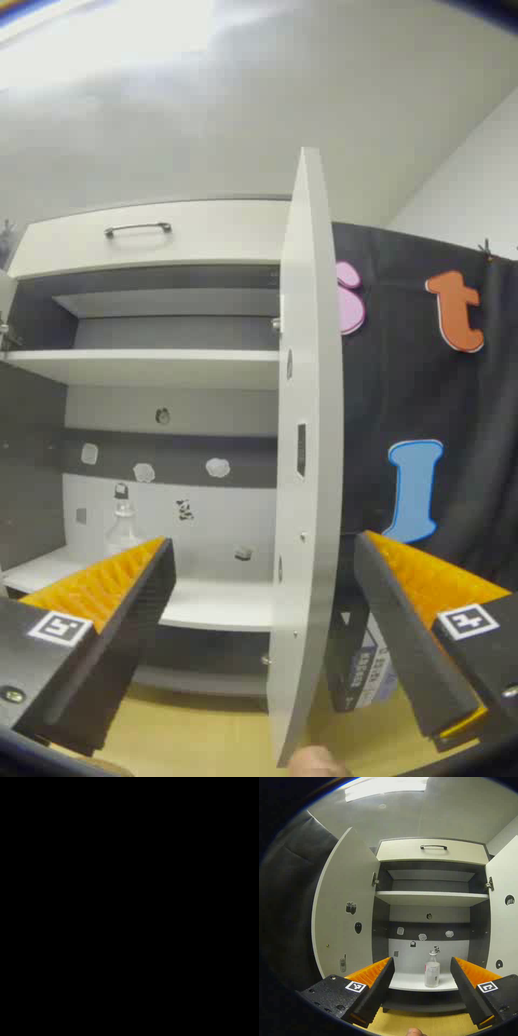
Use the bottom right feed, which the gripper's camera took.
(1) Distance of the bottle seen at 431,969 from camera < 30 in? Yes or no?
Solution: Yes
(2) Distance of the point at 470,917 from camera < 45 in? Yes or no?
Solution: Yes
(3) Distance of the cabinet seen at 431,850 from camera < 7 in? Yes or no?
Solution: No
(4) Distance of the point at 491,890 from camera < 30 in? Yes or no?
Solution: Yes
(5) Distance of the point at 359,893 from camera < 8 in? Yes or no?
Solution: No
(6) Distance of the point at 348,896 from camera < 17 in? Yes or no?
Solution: Yes
